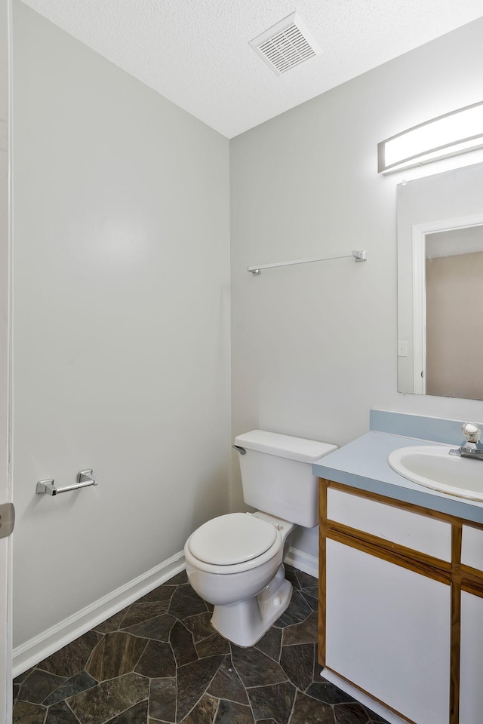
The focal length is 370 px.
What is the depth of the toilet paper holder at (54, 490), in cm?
153.2
